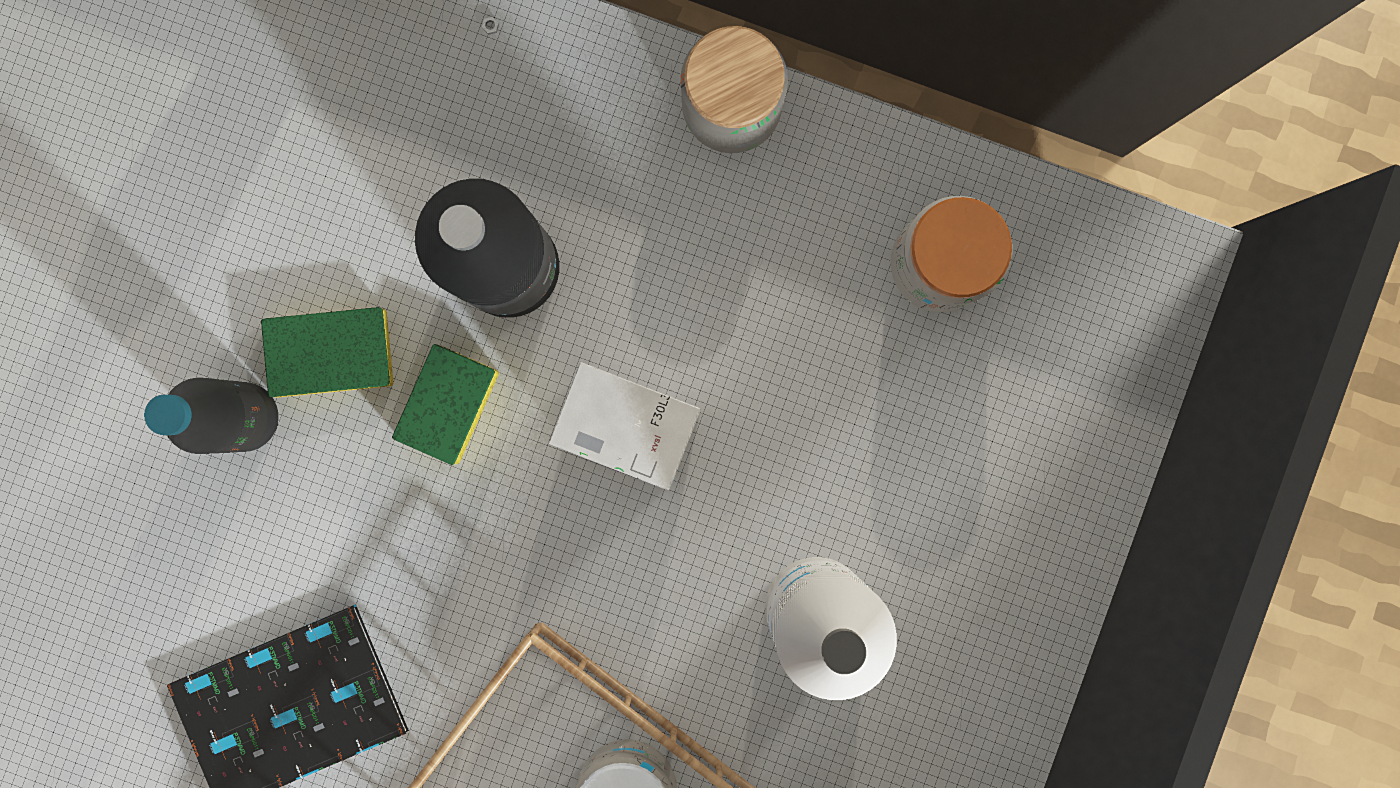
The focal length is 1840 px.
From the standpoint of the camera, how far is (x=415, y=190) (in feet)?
5.176

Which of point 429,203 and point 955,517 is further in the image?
point 955,517

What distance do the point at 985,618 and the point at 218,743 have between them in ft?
2.164

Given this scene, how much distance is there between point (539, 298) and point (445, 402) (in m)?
0.118

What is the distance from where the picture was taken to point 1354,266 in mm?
1247

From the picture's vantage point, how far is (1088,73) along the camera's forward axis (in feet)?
6.812

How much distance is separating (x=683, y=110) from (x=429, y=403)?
0.324m

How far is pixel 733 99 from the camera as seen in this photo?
4.754 feet

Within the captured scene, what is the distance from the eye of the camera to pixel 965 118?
95.63 inches

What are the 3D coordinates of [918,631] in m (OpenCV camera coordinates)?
(0.187, 0.203, 1.569)

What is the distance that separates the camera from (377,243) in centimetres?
157.7

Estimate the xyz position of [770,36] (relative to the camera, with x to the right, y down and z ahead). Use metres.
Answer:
(0.093, -0.473, 2.432)

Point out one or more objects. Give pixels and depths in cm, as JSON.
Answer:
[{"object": "sponge", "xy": [327, 352], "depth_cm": 154.9}, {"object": "jar", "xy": [733, 89], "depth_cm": 144.9}]

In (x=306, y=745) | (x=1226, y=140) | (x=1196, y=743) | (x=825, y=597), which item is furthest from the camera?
(x=1226, y=140)

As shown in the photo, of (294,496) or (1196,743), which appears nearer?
(1196,743)

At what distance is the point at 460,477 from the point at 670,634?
0.224 meters

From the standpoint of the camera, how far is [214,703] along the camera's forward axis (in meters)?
1.554

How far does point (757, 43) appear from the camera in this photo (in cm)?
145.0
